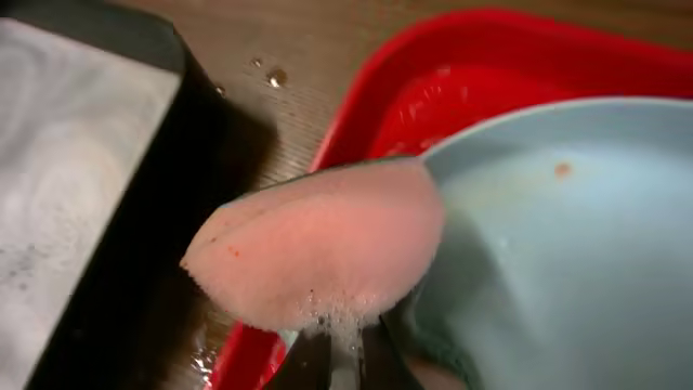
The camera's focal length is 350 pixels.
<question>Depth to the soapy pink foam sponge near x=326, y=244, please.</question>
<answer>7.7 cm</answer>
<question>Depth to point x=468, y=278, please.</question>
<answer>11.3 cm</answer>
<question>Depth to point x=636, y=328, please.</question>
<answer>10.3 cm</answer>
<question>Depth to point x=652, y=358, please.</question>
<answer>10.2 cm</answer>
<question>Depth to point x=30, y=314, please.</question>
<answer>15.1 cm</answer>
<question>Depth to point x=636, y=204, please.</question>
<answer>10.3 cm</answer>
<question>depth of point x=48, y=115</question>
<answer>17.2 cm</answer>
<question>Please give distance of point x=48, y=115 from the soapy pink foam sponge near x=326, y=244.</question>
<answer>18.0 cm</answer>
